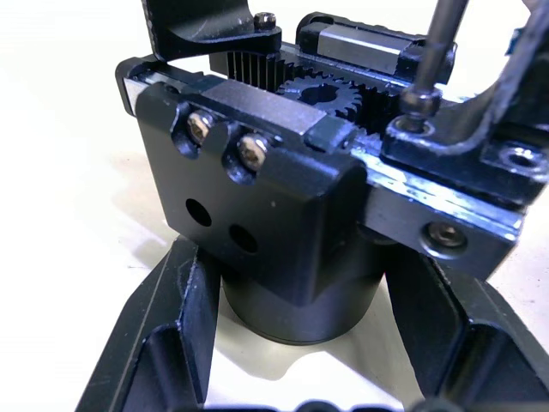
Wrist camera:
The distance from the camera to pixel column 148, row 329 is 2 inches.
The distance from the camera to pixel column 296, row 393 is 3 inches.
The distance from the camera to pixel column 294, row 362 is 3 inches.
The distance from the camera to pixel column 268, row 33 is 3 inches.
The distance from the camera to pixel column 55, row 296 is 4 inches.
